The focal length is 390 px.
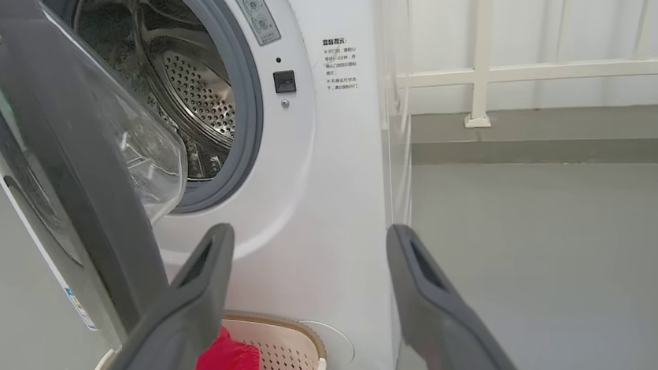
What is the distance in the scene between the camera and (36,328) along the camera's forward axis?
751 millimetres

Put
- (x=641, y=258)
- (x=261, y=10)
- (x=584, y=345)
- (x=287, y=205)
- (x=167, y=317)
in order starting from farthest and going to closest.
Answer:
(x=641, y=258)
(x=584, y=345)
(x=287, y=205)
(x=261, y=10)
(x=167, y=317)

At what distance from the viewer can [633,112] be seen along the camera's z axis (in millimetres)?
1149

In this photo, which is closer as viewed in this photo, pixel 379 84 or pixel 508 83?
pixel 379 84

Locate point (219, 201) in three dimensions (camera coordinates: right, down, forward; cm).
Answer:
(-14.1, 2.1, 48.9)

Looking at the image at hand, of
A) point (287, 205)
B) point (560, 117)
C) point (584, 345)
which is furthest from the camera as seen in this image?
point (560, 117)

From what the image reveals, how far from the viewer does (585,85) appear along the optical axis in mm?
1152

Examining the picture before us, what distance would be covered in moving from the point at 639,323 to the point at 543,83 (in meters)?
0.769

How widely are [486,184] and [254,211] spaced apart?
2.352ft

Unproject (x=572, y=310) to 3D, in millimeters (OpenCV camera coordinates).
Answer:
(383, 198, 645)

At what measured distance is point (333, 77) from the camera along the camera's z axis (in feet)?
1.159

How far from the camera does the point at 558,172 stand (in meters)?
1.022

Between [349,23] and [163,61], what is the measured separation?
0.505m

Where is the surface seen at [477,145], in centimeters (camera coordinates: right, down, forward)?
(40.2, -11.1, 109.6)

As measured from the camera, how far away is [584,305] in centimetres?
65.0

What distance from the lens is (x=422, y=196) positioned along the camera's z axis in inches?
38.90

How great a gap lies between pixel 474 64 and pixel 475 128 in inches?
7.05

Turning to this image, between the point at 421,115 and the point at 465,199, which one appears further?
the point at 421,115

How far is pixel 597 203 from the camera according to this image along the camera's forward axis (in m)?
0.884

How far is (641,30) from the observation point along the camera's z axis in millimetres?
1000

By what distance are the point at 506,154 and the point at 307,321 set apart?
0.797m

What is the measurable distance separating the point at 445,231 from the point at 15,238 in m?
1.201

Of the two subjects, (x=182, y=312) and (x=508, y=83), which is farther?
(x=508, y=83)
